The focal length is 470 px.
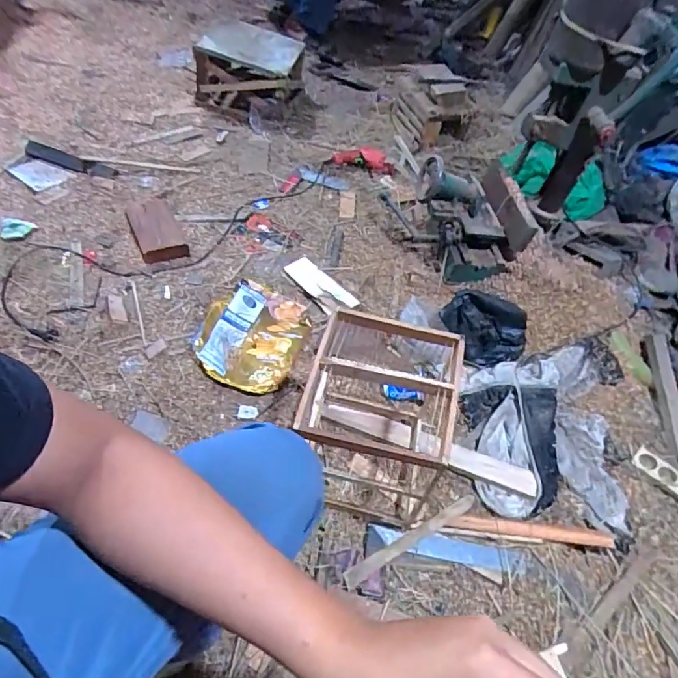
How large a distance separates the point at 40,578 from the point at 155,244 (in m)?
0.957

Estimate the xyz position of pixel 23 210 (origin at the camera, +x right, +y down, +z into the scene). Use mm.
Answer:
(-794, -324, 1183)

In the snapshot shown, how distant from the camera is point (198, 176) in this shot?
1410 mm

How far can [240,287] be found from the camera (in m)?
1.139

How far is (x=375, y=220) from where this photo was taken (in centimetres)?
142.4

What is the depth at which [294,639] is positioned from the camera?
0.932 feet

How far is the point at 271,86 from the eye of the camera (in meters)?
1.571

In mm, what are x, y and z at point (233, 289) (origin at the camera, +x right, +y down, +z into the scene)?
(-257, -119, 1140)

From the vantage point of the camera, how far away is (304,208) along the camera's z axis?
1407mm

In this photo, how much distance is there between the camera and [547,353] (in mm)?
1127

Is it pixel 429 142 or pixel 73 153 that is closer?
pixel 73 153

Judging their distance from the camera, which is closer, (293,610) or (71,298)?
(293,610)

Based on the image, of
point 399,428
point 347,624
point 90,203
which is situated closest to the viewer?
point 347,624

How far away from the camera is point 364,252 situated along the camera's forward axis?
1342mm

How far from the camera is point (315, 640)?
0.282 metres

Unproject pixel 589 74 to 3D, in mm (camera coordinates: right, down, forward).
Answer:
(509, -537, 953)

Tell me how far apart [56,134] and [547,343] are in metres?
1.504

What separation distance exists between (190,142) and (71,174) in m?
0.391

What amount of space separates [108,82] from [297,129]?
2.067 ft

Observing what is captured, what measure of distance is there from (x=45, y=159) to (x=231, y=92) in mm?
640

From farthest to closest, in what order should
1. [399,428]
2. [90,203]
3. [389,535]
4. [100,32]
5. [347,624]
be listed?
1. [100,32]
2. [90,203]
3. [399,428]
4. [389,535]
5. [347,624]

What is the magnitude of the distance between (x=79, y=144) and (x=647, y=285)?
1728 mm

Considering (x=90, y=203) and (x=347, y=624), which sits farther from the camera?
(x=90, y=203)
